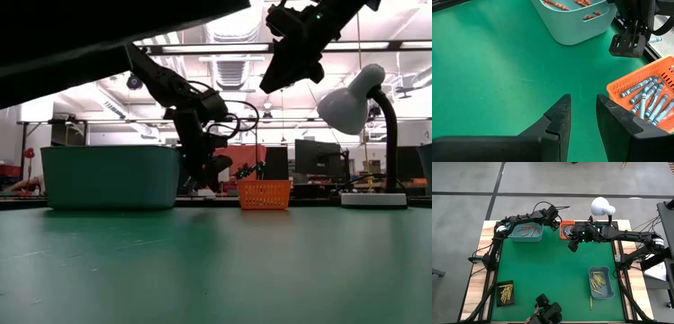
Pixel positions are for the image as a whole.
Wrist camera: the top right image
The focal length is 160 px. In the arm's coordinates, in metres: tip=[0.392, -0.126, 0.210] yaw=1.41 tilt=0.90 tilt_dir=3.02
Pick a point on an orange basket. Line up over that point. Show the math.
Orange basket: pixel (671, 89)
Spot straight below the gripper: (582, 145)
Gap right in the picture: about 0.186 m
Gap up in the picture: about 0.104 m
Picture right, in the arm's axes = (cos(yaw), sin(yaw)) = (cos(1.41), sin(1.41)) = (0.160, 0.987)
Picture up, in the arm's axes = (-sin(yaw), cos(yaw)) = (-0.987, 0.160)
Move = gap right * picture right + gap up * picture up = 0.186 * (0.160, 0.987) + 0.104 * (-0.987, 0.160) = (-0.073, 0.200) m
Goal = tip + move = (0.392, -0.126) + (-0.073, 0.200) = (0.319, 0.074) m
Length of the move = sqrt((-0.073)^2 + 0.200^2) = 0.213 m
Already lined up (within 0.02 m)? 0.213 >= 0.02, so no
